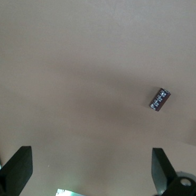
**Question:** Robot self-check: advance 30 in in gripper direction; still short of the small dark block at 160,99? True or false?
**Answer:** False.

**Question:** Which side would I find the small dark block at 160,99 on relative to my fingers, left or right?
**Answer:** right

